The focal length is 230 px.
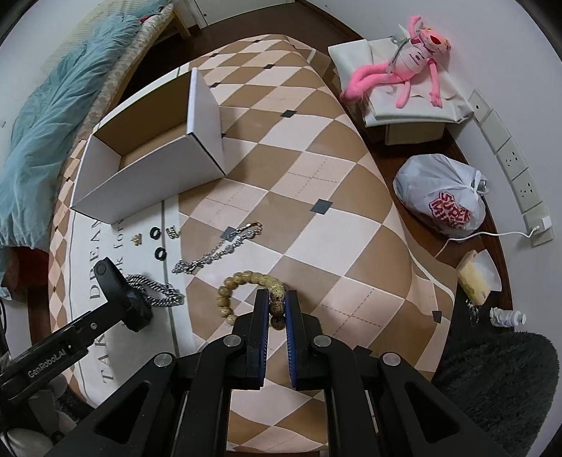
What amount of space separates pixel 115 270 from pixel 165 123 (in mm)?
201

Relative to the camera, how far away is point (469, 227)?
417mm

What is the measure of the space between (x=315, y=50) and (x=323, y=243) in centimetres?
43.1

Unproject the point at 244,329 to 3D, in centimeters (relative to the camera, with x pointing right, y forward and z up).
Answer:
(-1.5, 8.4, -4.1)

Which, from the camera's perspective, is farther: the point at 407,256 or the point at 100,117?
the point at 100,117

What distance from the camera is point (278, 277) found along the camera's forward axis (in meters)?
0.178

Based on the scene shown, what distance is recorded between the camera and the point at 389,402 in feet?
0.145

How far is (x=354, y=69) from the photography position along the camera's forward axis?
22.06 inches

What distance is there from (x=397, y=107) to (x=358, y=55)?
0.291m

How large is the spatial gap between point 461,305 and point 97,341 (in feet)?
2.630

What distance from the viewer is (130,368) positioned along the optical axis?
175 millimetres

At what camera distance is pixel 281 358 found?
0.152m

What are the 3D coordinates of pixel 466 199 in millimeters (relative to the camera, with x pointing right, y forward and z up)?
(431, 389, 74)

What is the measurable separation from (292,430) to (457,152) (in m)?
0.839

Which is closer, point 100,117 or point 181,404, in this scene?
point 181,404

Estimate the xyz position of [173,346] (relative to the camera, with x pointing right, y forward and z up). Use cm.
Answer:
(-10.2, 17.6, -11.1)

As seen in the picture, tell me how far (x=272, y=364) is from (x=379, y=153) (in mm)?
706

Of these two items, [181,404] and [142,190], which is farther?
[142,190]

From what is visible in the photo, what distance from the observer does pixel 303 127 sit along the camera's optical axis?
8.55 inches

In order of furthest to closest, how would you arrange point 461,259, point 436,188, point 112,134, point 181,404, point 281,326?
point 461,259 > point 436,188 > point 112,134 > point 281,326 > point 181,404

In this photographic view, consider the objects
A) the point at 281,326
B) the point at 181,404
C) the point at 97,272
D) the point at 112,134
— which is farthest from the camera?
the point at 112,134

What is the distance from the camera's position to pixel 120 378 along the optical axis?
0.567 feet

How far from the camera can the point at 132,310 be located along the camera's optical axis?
0.156 meters
